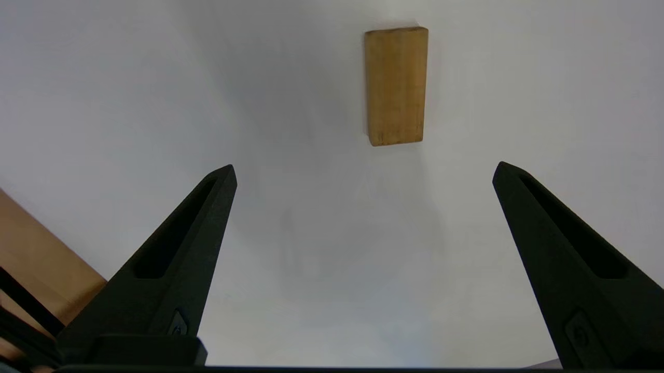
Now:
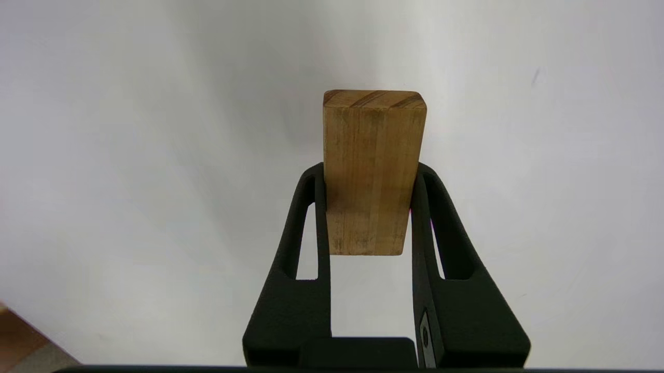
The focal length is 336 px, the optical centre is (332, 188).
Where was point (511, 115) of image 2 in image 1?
out of view
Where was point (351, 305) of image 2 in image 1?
[390, 216]
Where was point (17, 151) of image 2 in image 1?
[45, 48]
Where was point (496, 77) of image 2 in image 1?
out of view
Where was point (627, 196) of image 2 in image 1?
out of view
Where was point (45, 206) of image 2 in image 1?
[78, 112]
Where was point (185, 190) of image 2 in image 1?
[213, 86]
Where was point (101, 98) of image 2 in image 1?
out of view
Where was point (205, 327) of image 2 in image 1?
[242, 247]
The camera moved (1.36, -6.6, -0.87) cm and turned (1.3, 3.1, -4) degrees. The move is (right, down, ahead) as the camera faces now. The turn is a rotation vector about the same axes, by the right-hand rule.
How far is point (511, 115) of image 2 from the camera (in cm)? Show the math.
In image 1: out of view, so can't triangulate
Depth by eye: about 21.2 cm
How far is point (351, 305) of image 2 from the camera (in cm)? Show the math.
In image 1: (390, 216)
Lens distortion: small
Without the rotation = (390, 216) rotated by (-1.3, -3.1, 4) degrees = (369, 227)
Shift in y = 227 - 305 = -78 px
Pixels from centre = 227 - 188 = 39 px
Depth = (focal length * move down - pixels from centre * move ahead) / shift = (336 * (-6.6) - 39 * (-0.87)) / (-78) = (-2217.6 - (-33.93)) / (-78) = -2183.67 / (-78) = 28.0 cm
